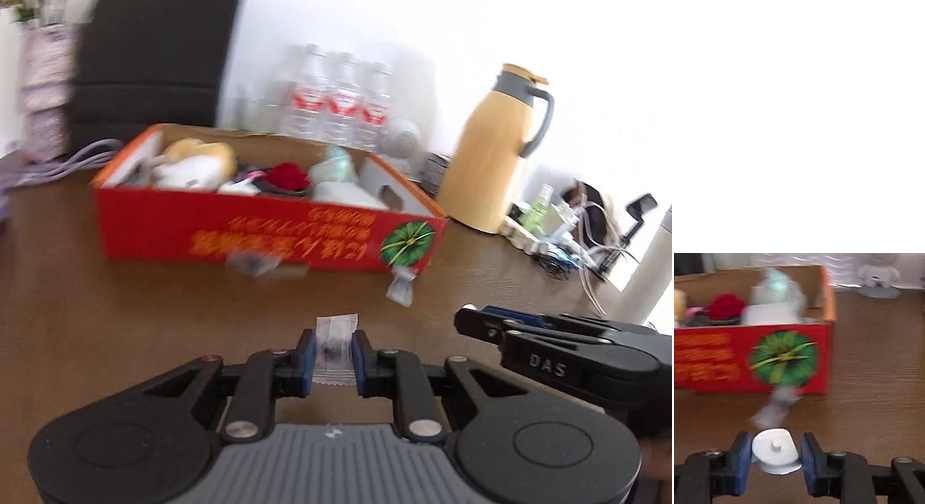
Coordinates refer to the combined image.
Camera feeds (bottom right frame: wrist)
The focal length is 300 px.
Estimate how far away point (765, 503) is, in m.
0.17
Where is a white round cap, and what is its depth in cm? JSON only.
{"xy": [775, 450], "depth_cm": 13.2}
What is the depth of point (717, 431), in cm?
23.7
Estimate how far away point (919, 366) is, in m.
0.29
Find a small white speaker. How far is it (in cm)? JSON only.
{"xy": [880, 264], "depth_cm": 47.9}
